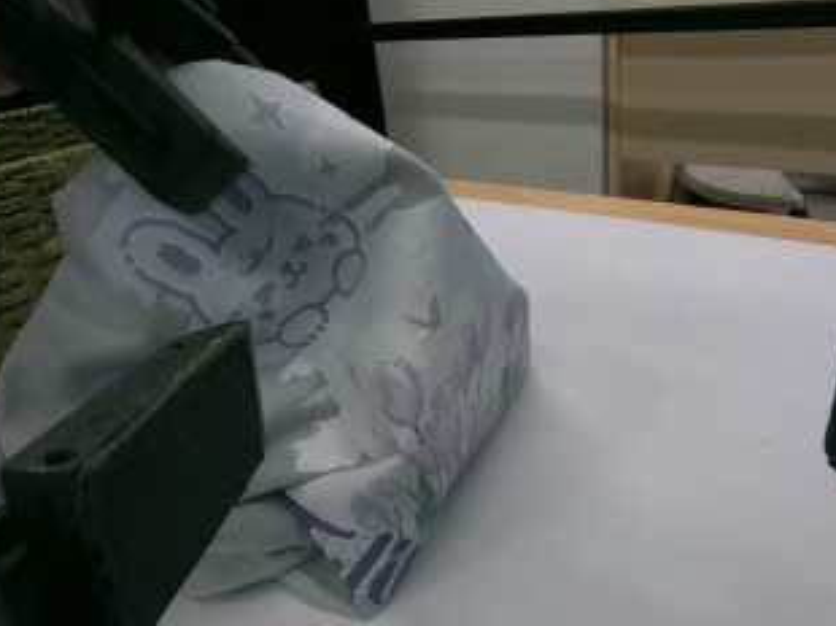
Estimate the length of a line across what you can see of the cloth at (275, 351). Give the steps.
Actual size ≈ 16.6 cm
Opposite edges: (63, 264), (484, 437)
Size in the image = √((484 - 63)² + (437 - 264)²) = 455 px
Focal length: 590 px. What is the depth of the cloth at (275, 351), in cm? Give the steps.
Depth = focal length · actual size / size in the image = 590 · 16.6 / 455 = 21.5 cm
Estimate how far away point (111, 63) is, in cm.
16.9
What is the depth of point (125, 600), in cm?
6.2
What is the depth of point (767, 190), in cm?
181.5
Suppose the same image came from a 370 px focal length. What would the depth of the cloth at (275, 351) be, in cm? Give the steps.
Depth = focal length · actual size / size in the image = 370 · 16.6 / 455 = 13.5 cm
